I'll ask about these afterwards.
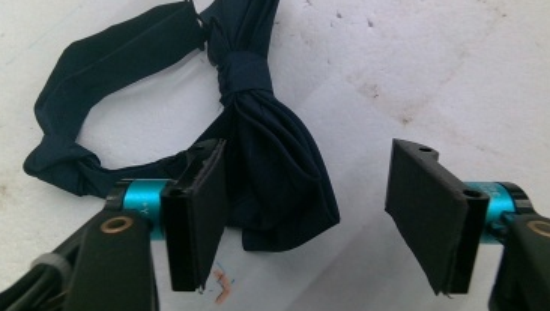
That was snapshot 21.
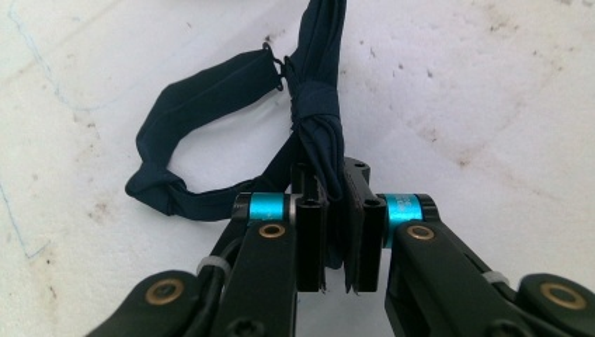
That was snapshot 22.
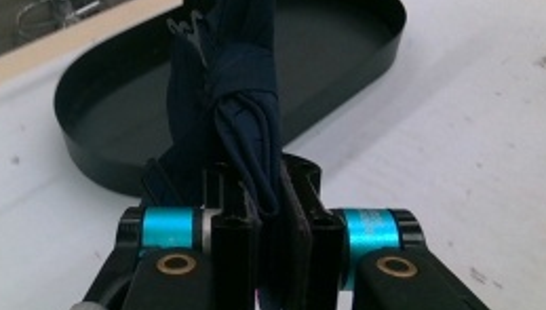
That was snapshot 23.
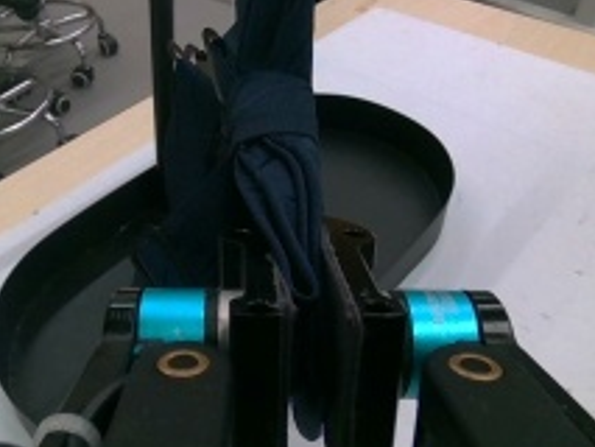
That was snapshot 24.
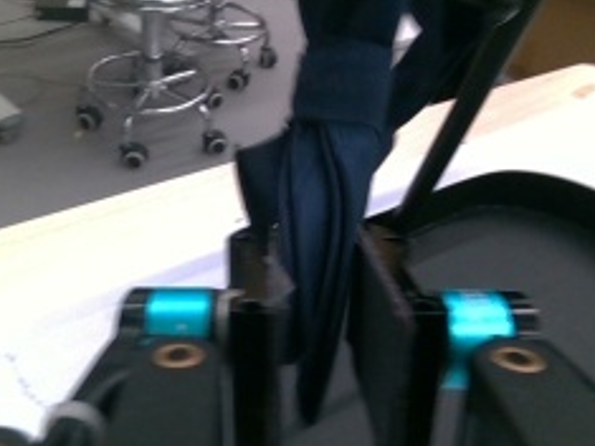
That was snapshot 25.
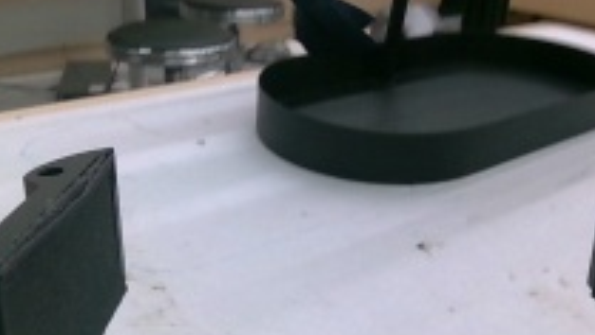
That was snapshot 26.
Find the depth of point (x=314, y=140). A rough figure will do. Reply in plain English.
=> 0.33 metres or so.
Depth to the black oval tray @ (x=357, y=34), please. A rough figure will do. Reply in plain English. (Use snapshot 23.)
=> The camera is 0.41 metres from the black oval tray @ (x=357, y=34).
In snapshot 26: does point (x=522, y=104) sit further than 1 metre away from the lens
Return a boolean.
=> false
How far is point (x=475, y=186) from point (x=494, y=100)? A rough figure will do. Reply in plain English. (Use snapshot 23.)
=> roughly 0.09 metres
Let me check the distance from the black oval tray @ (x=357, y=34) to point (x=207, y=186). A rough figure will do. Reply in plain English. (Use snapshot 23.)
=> About 0.34 metres apart.
